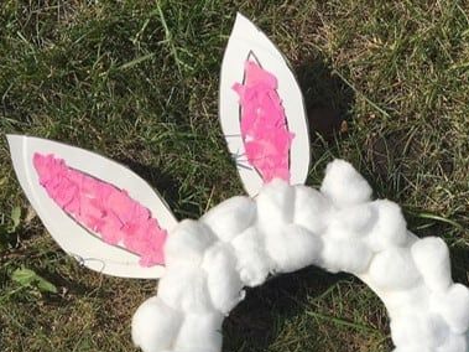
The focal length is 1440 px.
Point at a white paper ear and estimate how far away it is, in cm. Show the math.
Location: (261, 110)
Edge pixels: (240, 14), (276, 176)
Apparent size = √((276 - 240)² + (176 - 14)²) = 166 px
True size ≈ 11.8 cm
Depth = focal length · true size / apparent size = 1440 · 11.8 / 166 = 102.4 cm
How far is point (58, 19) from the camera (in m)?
1.07
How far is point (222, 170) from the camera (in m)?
1.06
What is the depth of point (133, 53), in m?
1.07
